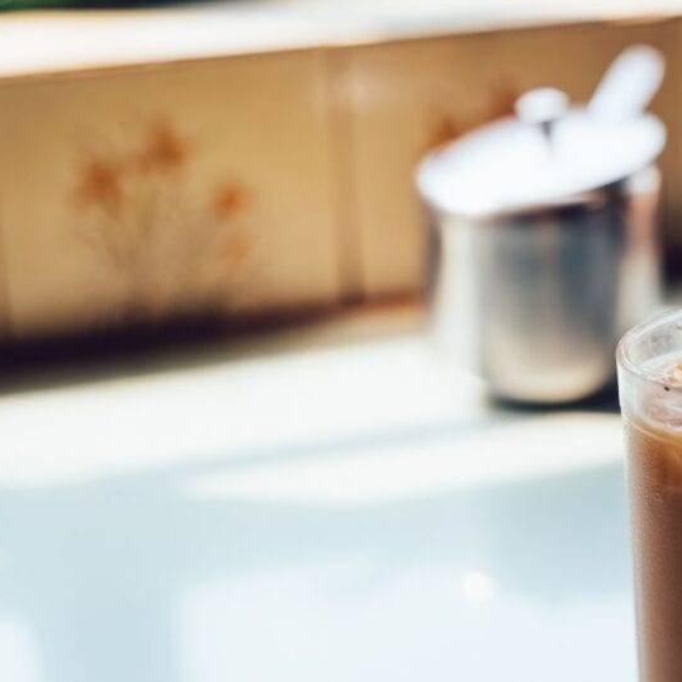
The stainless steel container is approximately 8.9 centimetres in width.
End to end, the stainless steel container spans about 13.3 centimetres.
